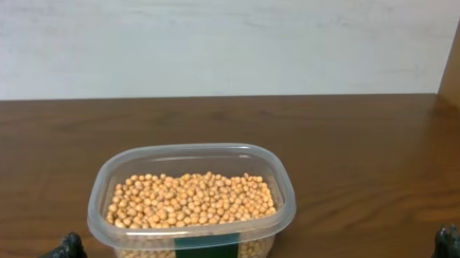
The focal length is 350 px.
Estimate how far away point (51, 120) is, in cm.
51.4
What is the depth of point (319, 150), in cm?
47.4
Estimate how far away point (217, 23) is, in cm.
55.2
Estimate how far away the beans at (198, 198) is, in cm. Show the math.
Real size ≈ 13.0 cm
Endpoints: (111, 202), (273, 196)
Apparent size = √((273 - 111)² + (202 - 196)²) = 162 px
Depth = focal length · real size / apparent size = 350 · 13.0 / 162 = 28.1 cm
